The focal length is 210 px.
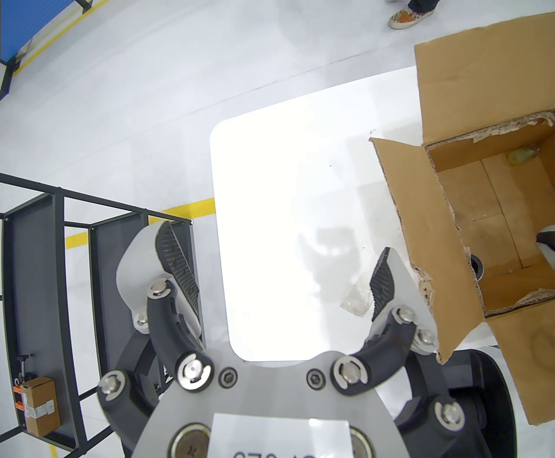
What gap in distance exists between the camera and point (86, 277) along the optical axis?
1.428 metres

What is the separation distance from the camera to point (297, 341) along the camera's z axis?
0.435 metres

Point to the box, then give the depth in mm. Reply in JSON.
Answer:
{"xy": [477, 78], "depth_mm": 223}

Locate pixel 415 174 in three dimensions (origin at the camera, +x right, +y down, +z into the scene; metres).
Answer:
(0.169, -0.068, 0.234)

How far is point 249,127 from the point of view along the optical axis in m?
0.517

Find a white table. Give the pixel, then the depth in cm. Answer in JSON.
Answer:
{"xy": [282, 195], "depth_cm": 47.9}

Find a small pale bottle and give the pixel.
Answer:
(522,155)

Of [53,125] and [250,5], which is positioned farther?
[53,125]

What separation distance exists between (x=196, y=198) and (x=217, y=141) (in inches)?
30.42

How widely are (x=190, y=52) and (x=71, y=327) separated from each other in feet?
7.093

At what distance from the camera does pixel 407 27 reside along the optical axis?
3.431ft

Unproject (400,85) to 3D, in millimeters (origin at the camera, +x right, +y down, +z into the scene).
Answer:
(289, -325, 436)

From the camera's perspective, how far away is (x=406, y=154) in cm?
23.6

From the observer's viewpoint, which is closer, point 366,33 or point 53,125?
point 366,33

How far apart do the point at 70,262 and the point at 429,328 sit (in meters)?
2.133

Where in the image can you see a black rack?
[35,260]

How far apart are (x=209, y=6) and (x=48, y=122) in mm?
1797

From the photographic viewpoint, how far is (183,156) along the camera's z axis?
4.291 feet

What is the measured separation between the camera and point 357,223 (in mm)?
432

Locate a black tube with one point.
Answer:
[477,265]

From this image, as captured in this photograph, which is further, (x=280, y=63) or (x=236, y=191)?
(x=280, y=63)

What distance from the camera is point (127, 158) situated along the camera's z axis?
1.439 meters
